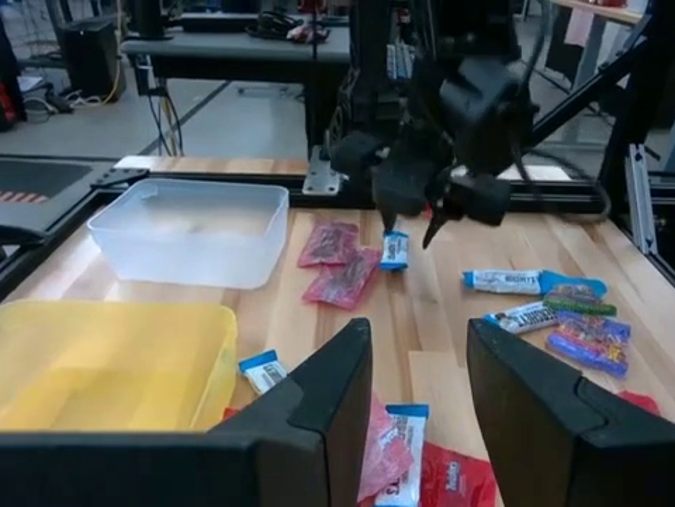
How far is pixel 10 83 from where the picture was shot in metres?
3.526

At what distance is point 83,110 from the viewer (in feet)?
12.892

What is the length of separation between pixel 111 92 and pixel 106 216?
13.888 feet

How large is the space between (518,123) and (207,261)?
12.89 inches

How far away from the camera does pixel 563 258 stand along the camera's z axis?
538 mm

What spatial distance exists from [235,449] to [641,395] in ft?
1.414

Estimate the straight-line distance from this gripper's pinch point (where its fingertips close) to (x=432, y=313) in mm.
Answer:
359

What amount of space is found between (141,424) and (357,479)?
1.049ft

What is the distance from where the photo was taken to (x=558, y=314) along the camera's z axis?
0.435 m

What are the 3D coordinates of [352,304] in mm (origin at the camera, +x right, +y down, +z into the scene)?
(16, 52, 462)

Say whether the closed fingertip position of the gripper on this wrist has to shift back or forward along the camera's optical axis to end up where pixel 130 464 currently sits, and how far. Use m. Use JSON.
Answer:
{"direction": "back", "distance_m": 0.071}

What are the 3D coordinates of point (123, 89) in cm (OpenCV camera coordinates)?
(-191.7, -147.4, 428.3)

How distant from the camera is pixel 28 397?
378 millimetres

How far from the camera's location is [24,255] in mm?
522

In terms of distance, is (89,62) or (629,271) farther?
(89,62)

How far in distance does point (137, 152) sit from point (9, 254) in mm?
2891

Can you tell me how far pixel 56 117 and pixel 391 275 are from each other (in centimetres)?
410.8

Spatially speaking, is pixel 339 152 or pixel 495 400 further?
pixel 339 152

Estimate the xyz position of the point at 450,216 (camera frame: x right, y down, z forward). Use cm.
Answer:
(11.6, -3.8, 45.6)

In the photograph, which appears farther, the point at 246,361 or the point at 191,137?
the point at 191,137

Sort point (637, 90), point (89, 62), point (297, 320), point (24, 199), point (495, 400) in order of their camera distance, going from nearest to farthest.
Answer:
point (495, 400), point (297, 320), point (637, 90), point (24, 199), point (89, 62)

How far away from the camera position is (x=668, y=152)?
2056mm

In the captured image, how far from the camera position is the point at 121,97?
13.872 ft

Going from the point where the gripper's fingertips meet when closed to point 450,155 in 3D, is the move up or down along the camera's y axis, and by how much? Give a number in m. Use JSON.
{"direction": "up", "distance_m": 0.111}

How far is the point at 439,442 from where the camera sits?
1.086 feet

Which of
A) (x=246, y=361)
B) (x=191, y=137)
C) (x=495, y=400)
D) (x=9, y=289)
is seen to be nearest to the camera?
(x=495, y=400)

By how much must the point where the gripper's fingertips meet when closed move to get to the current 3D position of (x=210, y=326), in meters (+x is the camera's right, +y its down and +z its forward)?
(-0.121, 0.038, 0.265)
